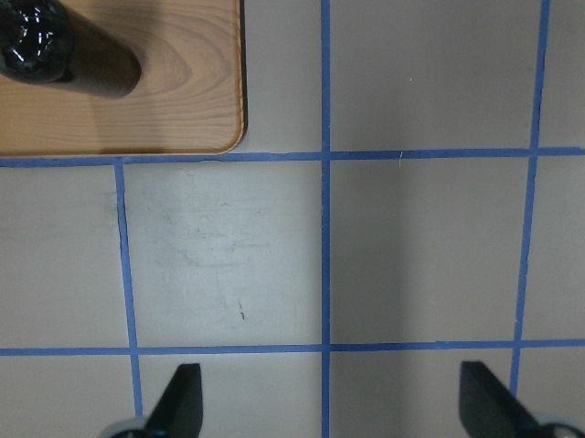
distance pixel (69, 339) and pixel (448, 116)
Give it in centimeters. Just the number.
53
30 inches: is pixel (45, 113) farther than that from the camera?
No.
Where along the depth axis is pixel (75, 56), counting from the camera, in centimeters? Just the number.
34
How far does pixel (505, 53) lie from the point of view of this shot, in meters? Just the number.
0.47
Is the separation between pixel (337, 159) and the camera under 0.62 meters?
Yes.
